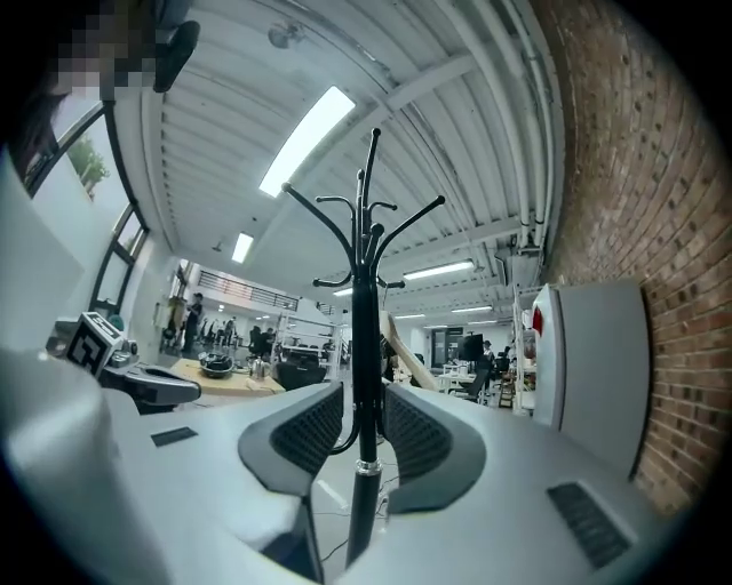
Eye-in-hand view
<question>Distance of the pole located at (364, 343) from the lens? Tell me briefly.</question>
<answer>0.30 m or so.</answer>
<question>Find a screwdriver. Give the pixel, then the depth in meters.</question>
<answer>There isn't a screwdriver in this view.</answer>
